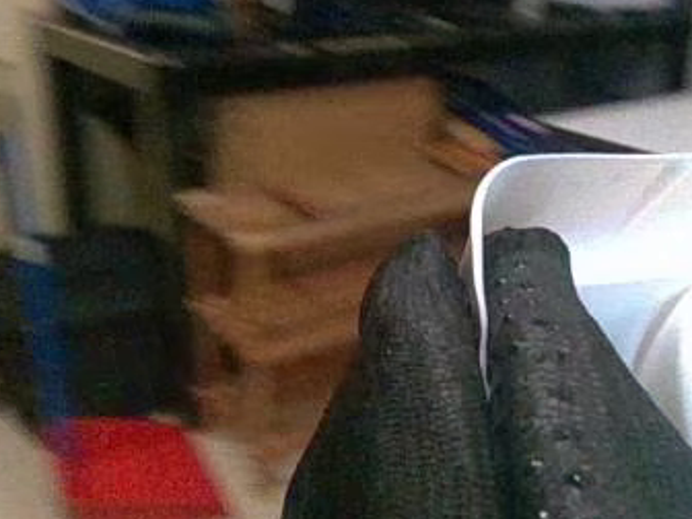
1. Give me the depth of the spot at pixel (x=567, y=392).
approximately 2.6 in
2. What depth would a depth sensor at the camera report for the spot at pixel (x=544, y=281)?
approximately 3.1 in
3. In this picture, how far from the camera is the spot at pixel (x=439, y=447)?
approximately 2.5 in
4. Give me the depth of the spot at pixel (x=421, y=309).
approximately 2.9 in
